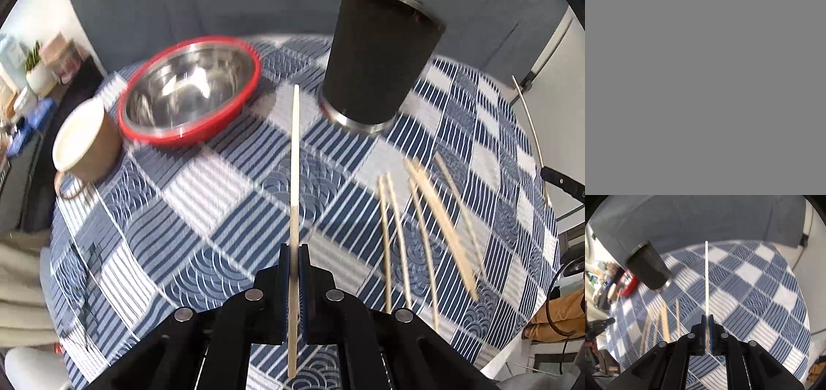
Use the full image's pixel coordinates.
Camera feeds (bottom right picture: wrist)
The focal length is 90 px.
Q1. distance camera the loose chopsticks at pixel (663, 315)
A1. 26.4cm or so.

Q2. What's the camera's distance to the black holder at pixel (648, 270)?
A2. Roughly 22.6cm from the viewpoint.

Q3. Give the 3D distance separating the loose chopsticks at pixel (663, 315) and the spot at pixel (751, 333).
A3. The distance is about 25.4cm.

Q4. what depth is the spot at pixel (707, 371) at
A4. Maybe 16.8cm.

Q5. Could you estimate how far the spot at pixel (718, 265) is from the camera?
A5. 31.2cm, roughly.

Q6. Quick one: the spot at pixel (719, 370) or the spot at pixel (712, 274), which is farther out from the camera?
A6. It's the spot at pixel (712, 274).

Q7. How far into the scene is the spot at pixel (679, 226), counting from the camera?
A7. The spot at pixel (679, 226) sits about 29.3cm away.

